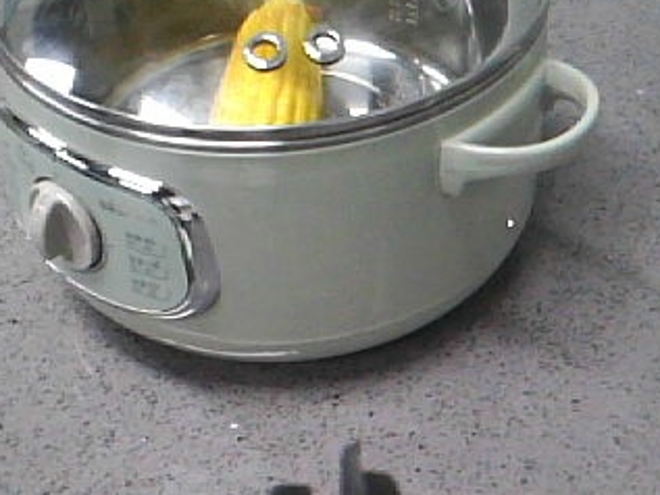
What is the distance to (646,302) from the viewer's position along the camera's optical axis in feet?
1.58

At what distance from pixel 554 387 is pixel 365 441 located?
0.287ft

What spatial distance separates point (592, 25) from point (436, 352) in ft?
0.96

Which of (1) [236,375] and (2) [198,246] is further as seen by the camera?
(1) [236,375]

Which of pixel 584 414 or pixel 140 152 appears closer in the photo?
pixel 140 152

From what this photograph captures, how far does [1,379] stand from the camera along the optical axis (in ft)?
1.50

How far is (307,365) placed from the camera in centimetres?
45.9

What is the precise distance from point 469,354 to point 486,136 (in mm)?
118

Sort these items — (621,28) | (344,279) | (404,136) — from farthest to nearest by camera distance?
(621,28) → (344,279) → (404,136)

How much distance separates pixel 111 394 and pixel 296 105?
5.95 inches

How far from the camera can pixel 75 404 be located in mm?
447

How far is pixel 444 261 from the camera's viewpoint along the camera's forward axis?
0.42m

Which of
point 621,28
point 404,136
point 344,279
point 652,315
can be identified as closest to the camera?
point 404,136

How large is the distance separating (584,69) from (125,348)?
326 mm

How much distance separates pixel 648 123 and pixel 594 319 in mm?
158

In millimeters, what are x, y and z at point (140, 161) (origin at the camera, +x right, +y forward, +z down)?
(-68, 370, -31)

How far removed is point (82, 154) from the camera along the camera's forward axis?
1.264ft

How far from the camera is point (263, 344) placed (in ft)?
1.39

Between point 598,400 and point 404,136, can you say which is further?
point 598,400

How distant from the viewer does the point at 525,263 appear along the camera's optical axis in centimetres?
50.2

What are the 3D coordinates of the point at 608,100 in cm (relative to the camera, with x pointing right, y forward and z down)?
(16.0, 59.7, -8.4)

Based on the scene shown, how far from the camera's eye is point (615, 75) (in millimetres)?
615

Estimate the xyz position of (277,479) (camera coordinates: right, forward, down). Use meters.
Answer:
(-0.021, 0.415, 0.095)
